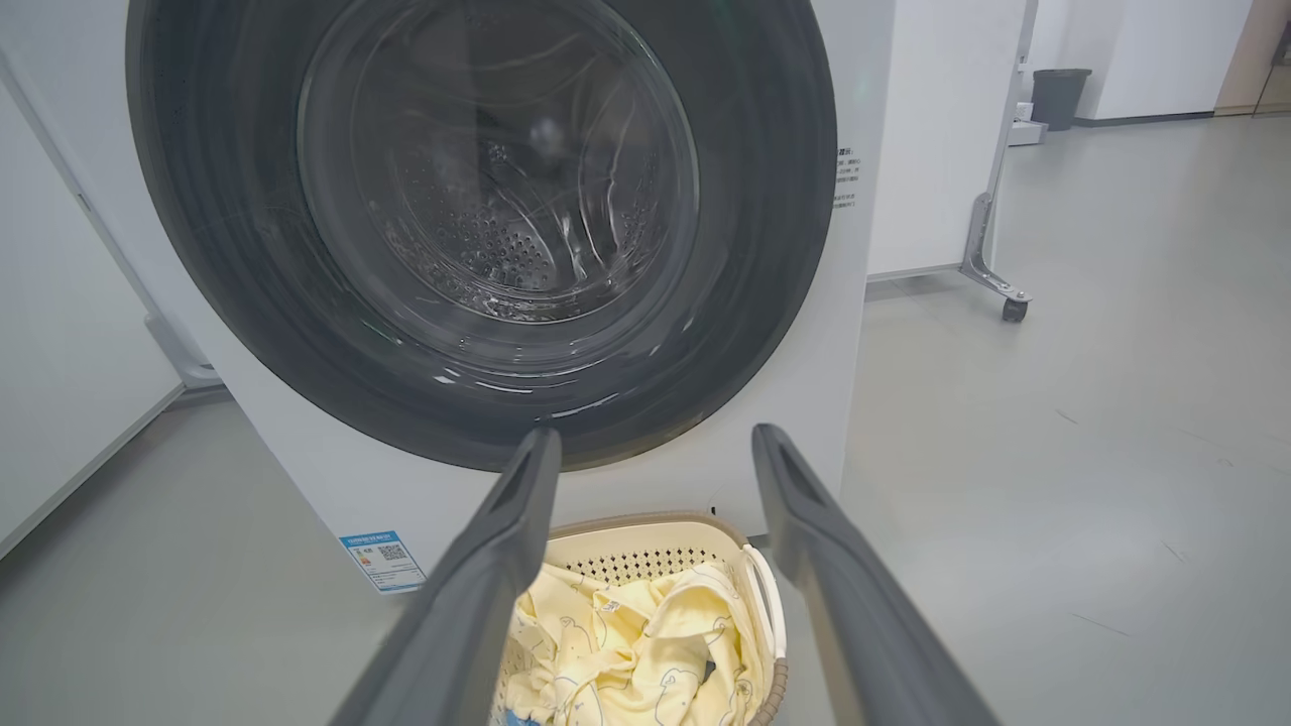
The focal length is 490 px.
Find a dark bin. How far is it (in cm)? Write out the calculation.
Location: (1060, 84)
Edges: (1061, 70), (1061, 129)
Span in the image = 129 - 70 = 59 px
Real span ~ 29.6 cm
Distance = focal length * real span / span in the image = 490 * 29.6 / 59 = 245.8 cm
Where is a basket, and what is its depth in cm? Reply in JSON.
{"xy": [620, 551], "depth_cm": 54.4}
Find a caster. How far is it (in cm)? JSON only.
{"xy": [1015, 306], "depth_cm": 104.1}
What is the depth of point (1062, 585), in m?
0.559
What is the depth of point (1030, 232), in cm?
147.0
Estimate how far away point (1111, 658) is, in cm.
48.5
